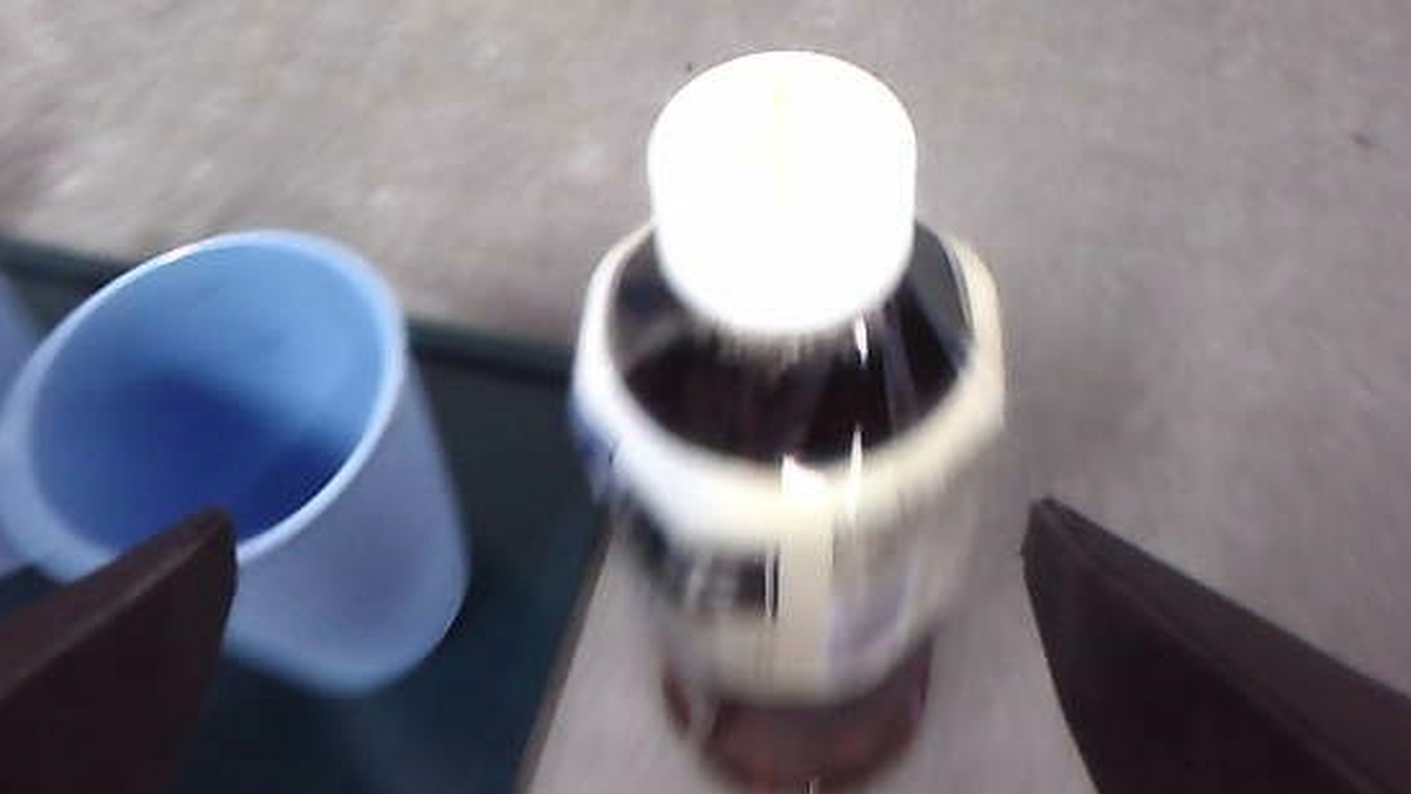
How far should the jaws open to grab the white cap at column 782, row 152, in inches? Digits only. 1.2
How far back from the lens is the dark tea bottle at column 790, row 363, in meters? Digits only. 0.142
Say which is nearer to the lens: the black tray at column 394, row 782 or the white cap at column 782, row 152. white cap
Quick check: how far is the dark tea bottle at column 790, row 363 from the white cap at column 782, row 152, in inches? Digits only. 1.0
